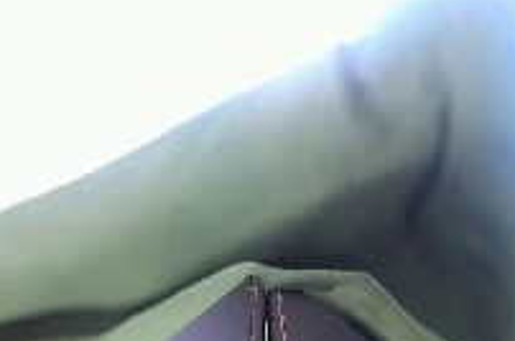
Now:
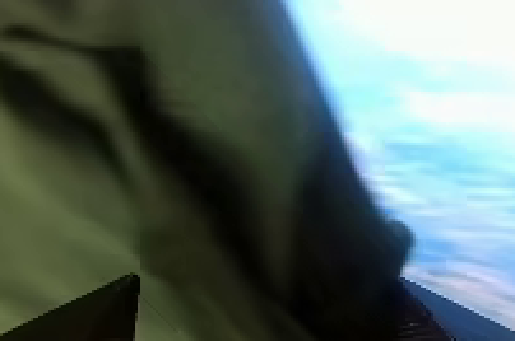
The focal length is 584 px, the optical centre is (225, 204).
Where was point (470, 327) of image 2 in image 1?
on the gripper
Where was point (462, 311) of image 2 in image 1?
on the gripper
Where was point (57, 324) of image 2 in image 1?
on the gripper
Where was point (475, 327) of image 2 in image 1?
on the gripper
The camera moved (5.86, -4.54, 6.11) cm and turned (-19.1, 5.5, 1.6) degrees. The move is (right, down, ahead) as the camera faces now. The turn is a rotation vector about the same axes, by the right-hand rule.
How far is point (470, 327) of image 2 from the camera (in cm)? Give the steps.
In image 1: it moves with the camera, so can't triangulate
Depth: about 12.9 cm
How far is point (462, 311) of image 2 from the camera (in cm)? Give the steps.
In image 1: it moves with the camera, so can't triangulate
Depth: about 13.8 cm
